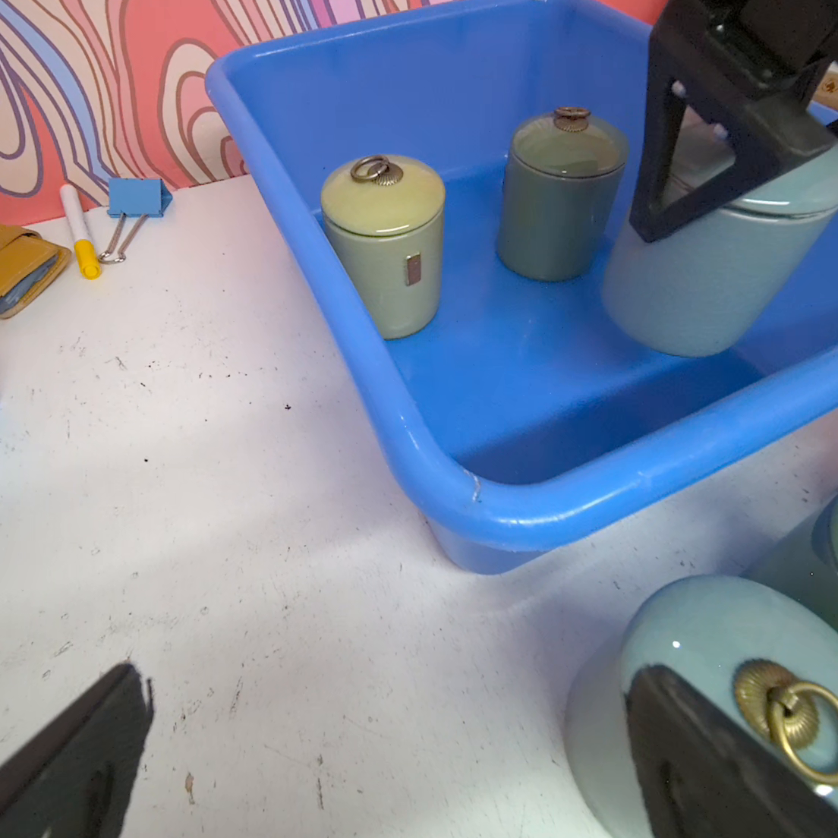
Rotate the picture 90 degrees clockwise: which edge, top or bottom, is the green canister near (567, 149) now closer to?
bottom
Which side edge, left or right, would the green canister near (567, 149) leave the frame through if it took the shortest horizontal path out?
right
